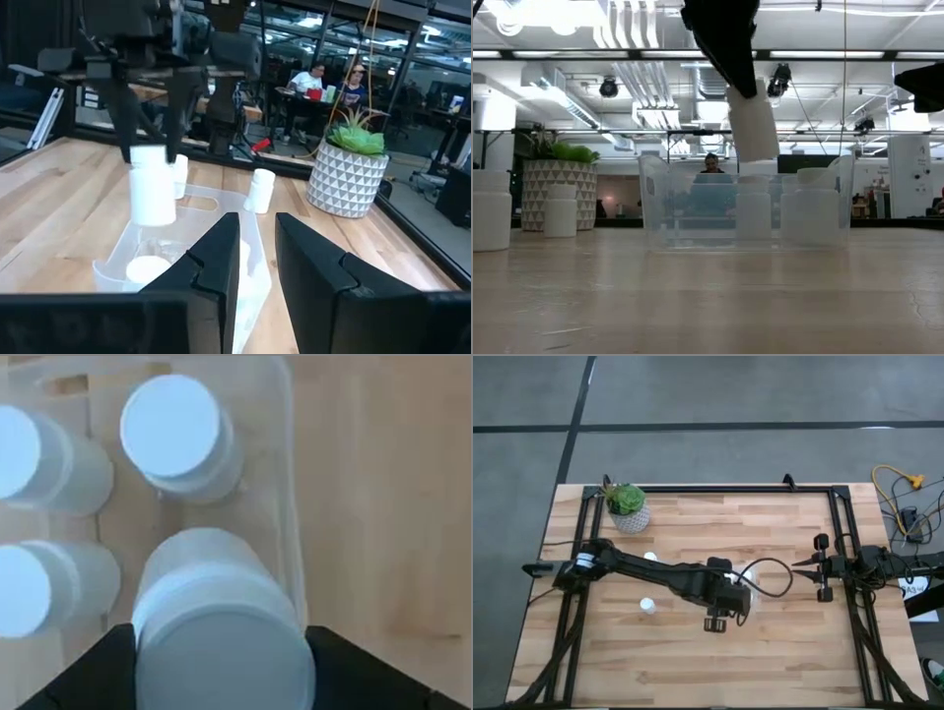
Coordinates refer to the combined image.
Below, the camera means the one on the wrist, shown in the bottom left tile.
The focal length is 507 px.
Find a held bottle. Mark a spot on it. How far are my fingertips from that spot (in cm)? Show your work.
Where the fingertips would meet: pixel (221, 649), depth ≈ 11.0 cm
Held bottle: pixel (227, 663), depth ≈ 9.3 cm
Forward = object depth - fingertip depth = 9.3 - 11.0 = -1.7 cm
Right of the fingertips ≈ 0.0 cm
Down from the fingertips ≈ 0.0 cm
Total distance = sqrt(forward^2 + right^2 + down^2) = sqrt((-1.7)^2 + 0.0^2 + 0.0^2) = 1.7 cm
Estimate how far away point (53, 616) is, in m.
0.189
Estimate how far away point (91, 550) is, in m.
0.231
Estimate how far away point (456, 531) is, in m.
0.229
